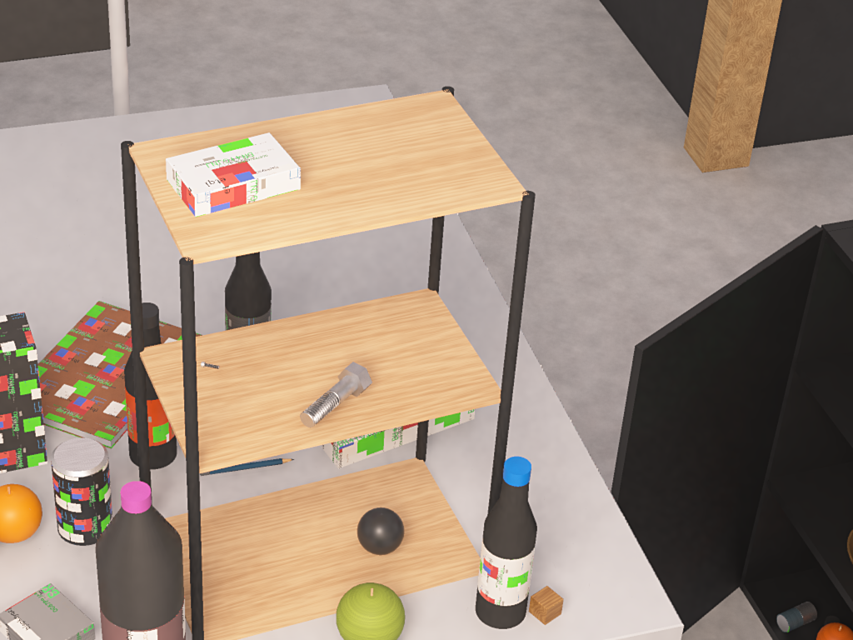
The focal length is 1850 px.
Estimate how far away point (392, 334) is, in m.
2.110
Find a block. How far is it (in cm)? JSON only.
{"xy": [546, 605], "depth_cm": 213.7}
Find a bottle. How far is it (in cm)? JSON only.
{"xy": [140, 572], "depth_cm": 185.6}
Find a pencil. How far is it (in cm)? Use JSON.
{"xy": [248, 466], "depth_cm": 232.0}
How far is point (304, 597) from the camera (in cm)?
215.4
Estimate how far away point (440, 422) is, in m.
2.389
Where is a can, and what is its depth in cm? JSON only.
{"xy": [82, 490], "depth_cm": 214.3}
